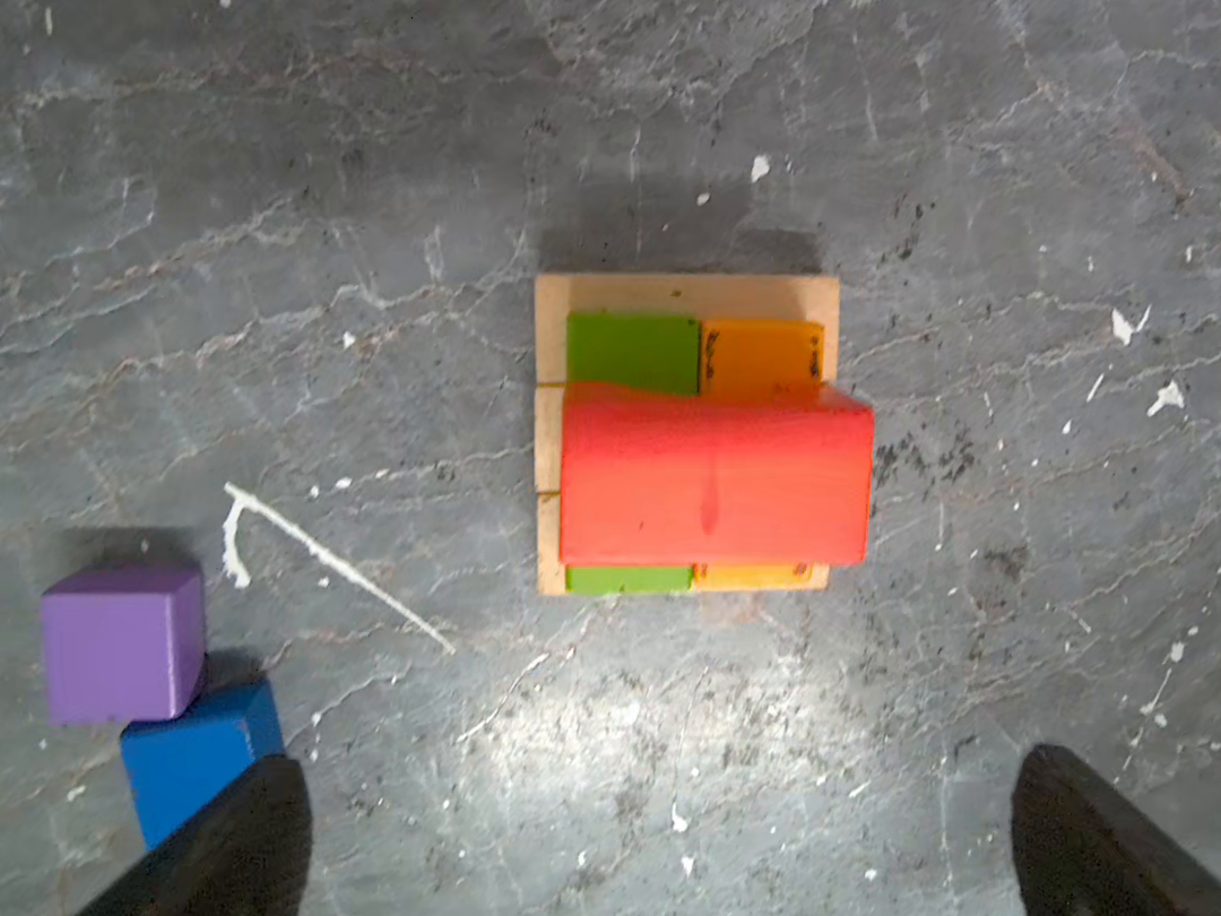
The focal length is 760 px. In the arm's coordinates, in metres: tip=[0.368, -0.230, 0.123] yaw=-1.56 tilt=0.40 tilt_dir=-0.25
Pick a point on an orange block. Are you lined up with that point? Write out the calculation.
Orange block: pixel (760, 356)
Going straight down, the gripper lands at: (618, 577)
Gap right in the image ≈ 0.033 m
Gap up in the image ≈ 0.048 m
Image right, in the arm's axes = (cos(yaw), sin(yaw)) = (cos(-1.56), sin(-1.56)) = (0.011, -1.000)
Image up, in the arm's axes = (-sin(yaw), cos(yaw)) = (1.000, 0.011)
Move = gap right × image right + gap up × image up = 0.033 × (0.011, -1.000) + 0.048 × (1.000, 0.011) = (0.048, -0.032) m
Goal = tip + move = (0.368, -0.230) + (0.048, -0.032) = (0.416, -0.262) m
Distance to move = √(0.048² + (-0.032)²) = 0.058 m
Lined up (within 0.02 m)? 0.058 ≥ 0.02, so no
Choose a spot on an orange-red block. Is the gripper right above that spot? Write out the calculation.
Orange-red block: pixel (692, 478)
Going straight down, the gripper lands at: (618, 577)
Gap right in the image ≈ 0.012 m
Gap up in the image ≈ 0.028 m
Image right, in the arm's axes = (cos(yaw), sin(yaw)) = (cos(-1.56), sin(-1.56)) = (0.011, -1.000)
Image up, in the arm's axes = (-sin(yaw), cos(yaw)) = (1.000, 0.011)
Move = gap right × image right + gap up × image up = 0.012 × (0.011, -1.000) + 0.028 × (1.000, 0.011) = (0.028, -0.012) m
Goal = tip + move = (0.368, -0.230) + (0.028, -0.012) = (0.396, -0.242) m
Distance to move = √(0.028² + (-0.012)²) = 0.030 m
Lined up (within 0.02 m)? 0.030 ≥ 0.02, so no
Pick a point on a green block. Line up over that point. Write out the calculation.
Green block: pixel (639, 352)
Going straight down, the gripper lands at: (618, 577)
Gap right in the image ≈ 0.006 m
Gap up in the image ≈ 0.049 m
Image right, in the arm's axes = (cos(yaw), sin(yaw)) = (cos(-1.56), sin(-1.56)) = (0.011, -1.000)
Image up, in the arm's axes = (-sin(yaw), cos(yaw)) = (1.000, 0.011)
Move = gap right × image right + gap up × image up = 0.006 × (0.011, -1.000) + 0.049 × (1.000, 0.011) = (0.049, -0.005) m
Goal = tip + move = (0.368, -0.230) + (0.049, -0.005) = (0.417, -0.235) m
Distance to move = √(0.049² + (-0.005)²) = 0.049 m
Already lined up (within 0.02 m)? 0.049 ≥ 0.02, so no
